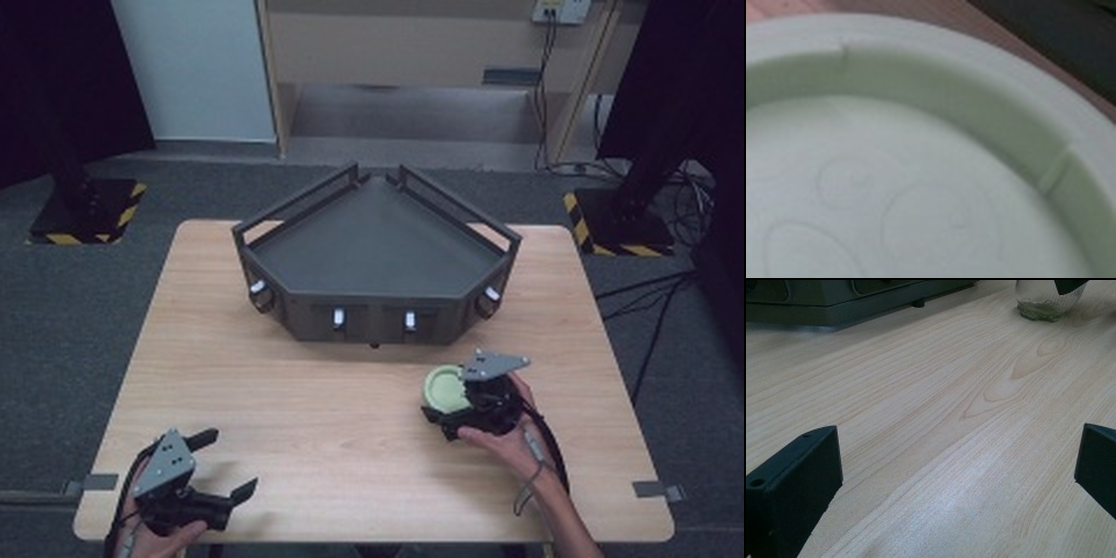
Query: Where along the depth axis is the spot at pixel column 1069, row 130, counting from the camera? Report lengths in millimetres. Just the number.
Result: 79
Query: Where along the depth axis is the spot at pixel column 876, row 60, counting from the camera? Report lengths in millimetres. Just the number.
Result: 80
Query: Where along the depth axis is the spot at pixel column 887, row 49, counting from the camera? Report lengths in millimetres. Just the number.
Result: 80
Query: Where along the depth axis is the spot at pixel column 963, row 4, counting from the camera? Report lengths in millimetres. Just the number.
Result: 207
